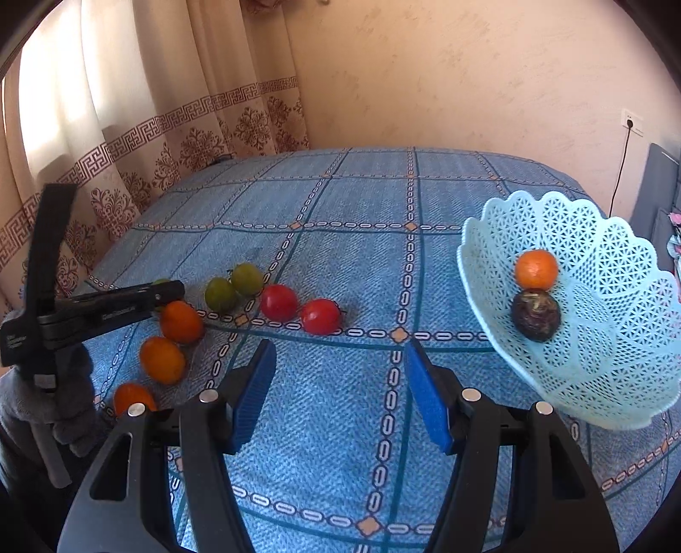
[request] To stack the dark wrinkled fruit located at 535,312 on top of the red tomato located at 320,315, which way across the picture must the dark wrinkled fruit located at 535,312 be moved, left or right?
[reply] left
[request] With x increasing to the right across the image, is the x-coordinate of the dark wrinkled fruit located at 535,312 less than that of the red tomato located at 320,315?
[reply] no
